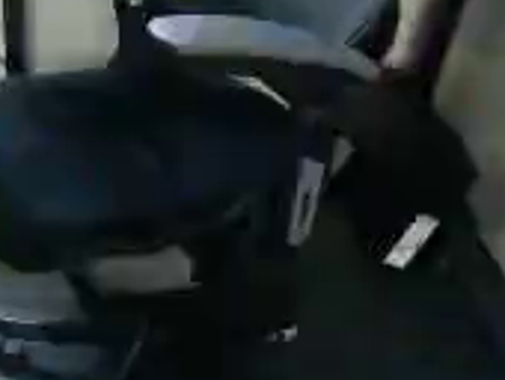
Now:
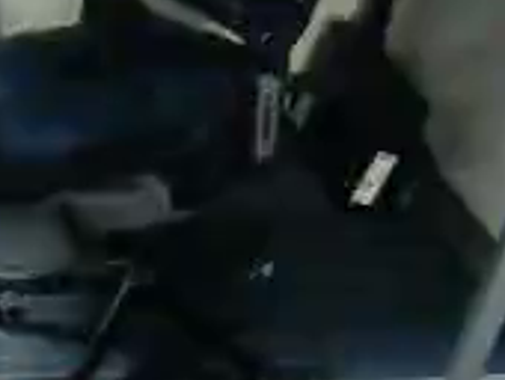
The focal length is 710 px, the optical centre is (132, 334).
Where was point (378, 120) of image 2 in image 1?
[420, 178]
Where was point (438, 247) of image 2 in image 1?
[474, 323]
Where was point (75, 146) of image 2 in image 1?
[97, 215]
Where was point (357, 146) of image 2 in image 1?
[395, 206]
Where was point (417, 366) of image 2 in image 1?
out of view
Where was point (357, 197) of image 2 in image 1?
[391, 260]
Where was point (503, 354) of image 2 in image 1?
out of view
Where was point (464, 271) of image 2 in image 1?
out of view
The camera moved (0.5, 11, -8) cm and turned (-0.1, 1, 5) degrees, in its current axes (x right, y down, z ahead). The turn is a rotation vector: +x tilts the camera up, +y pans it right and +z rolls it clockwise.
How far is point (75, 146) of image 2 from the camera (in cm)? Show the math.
Match in image 1: (97, 215)
Lens distortion: small
Without the rotation = (97, 215) rotated by (0.1, -1, -5) degrees = (74, 218)
Shift in y = 218 - 146 = 72 px
Pixels from centre = 218 - 334 = -116 px
Depth = (focal length × move down - pixels from centre × move ahead) / shift = (710 × 11 - (-116) × (-8)) / 72 = (7810 - 928) / 72 = 6882 / 72 = 95.6 cm
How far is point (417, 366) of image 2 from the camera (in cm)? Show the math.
Match in image 1: out of view, so can't triangulate
Depth ≈ 141.6 cm
